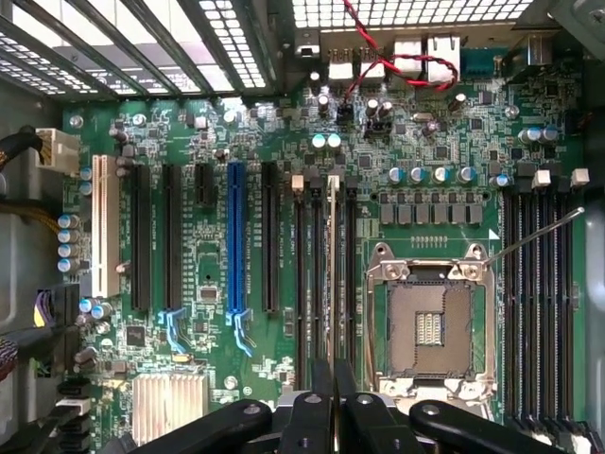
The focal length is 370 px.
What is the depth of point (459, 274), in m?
0.222
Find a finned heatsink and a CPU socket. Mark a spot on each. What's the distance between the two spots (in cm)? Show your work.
Finned heatsink: pixel (170, 403), depth ~ 22.8 cm
CPU socket: pixel (430, 321), depth ~ 22.3 cm
Offset across the image ~ 16.7 cm
Depth offset = 22.8 - 22.3 = 0.5 cm
Distance = sqrt(offset across the image**2 + depth offset**2) = sqrt(16.7**2 + 0.5**2) = 16.7 cm
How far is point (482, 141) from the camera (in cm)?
22.3
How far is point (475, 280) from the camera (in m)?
0.220
